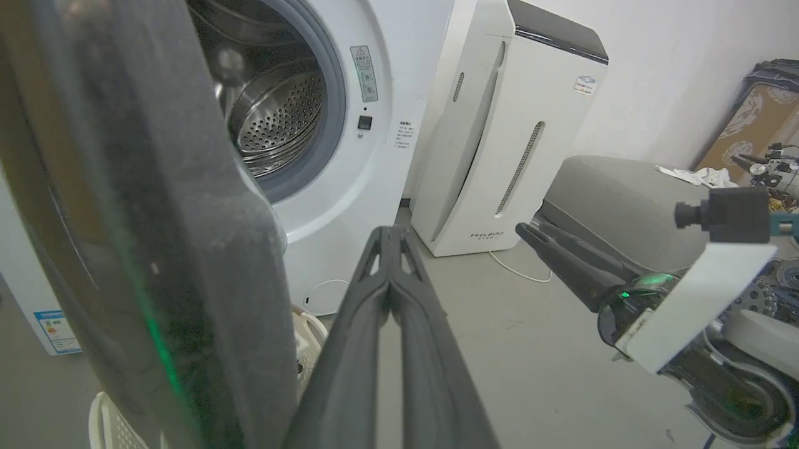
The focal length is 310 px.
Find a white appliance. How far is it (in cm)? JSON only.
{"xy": [534, 60], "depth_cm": 70.1}
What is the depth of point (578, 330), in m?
0.908
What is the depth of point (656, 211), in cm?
103.1
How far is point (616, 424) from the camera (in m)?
0.670
